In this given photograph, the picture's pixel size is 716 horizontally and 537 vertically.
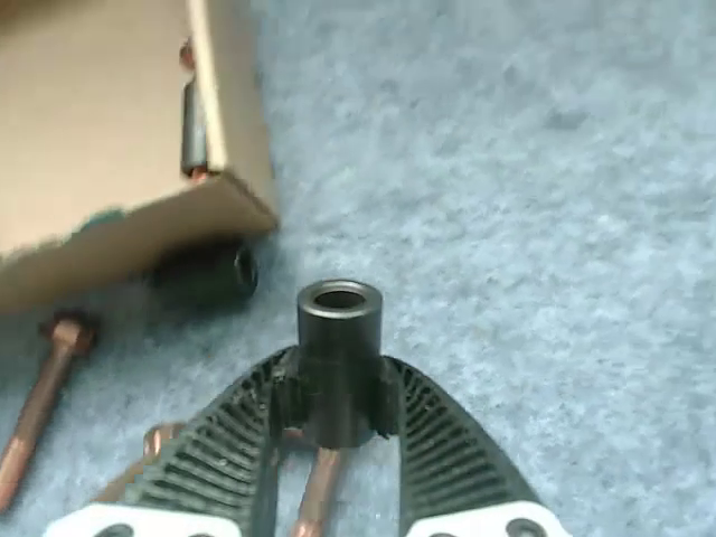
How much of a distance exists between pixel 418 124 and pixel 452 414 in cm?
12.3

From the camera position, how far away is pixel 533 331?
167mm

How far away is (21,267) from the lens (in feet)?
0.559

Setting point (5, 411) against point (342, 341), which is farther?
point (5, 411)

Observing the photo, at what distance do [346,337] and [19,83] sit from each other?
0.225m

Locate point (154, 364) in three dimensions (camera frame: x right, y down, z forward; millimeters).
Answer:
(-82, 36, 192)

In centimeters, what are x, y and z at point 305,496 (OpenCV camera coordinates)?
(-2.1, 7.3, 16.2)

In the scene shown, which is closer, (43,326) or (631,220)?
(631,220)

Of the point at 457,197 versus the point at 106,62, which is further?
the point at 106,62

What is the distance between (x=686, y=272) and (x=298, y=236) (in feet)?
0.435

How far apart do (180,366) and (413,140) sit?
0.401 ft

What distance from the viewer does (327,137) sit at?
19.8 centimetres

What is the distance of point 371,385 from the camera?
0.368ft

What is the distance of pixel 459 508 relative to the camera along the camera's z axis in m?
0.079

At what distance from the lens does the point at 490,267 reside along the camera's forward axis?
0.175 meters

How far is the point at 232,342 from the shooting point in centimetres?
18.8

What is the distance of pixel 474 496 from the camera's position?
81mm
